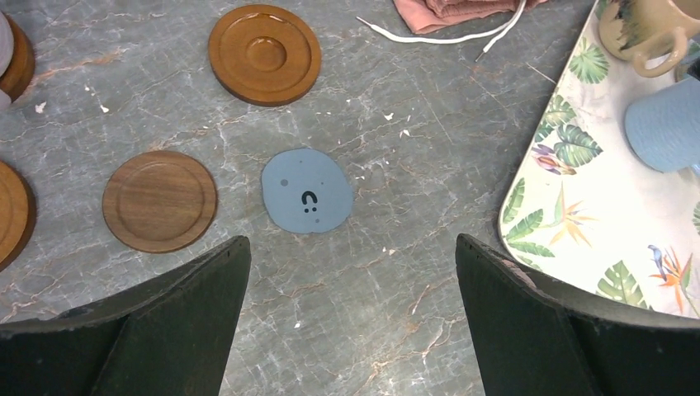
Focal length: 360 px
Is the blue coaster @ <307, 191>'s width under 5 cm?
A. No B. Yes
-> A. No
How far away from the viewer does the light blue mug @ <662, 115> sit?
A. 41.3 cm B. 24.4 cm
-> A. 41.3 cm
From where this photo was taken, how far away is the cream mug @ <647, 28>?
A. 41.7 cm B. 84.1 cm
-> A. 41.7 cm
The brown coaster @ <263, 43> and the tray @ <598, 219>: distance?
A. 24.7 cm B. 42.0 cm
-> B. 42.0 cm
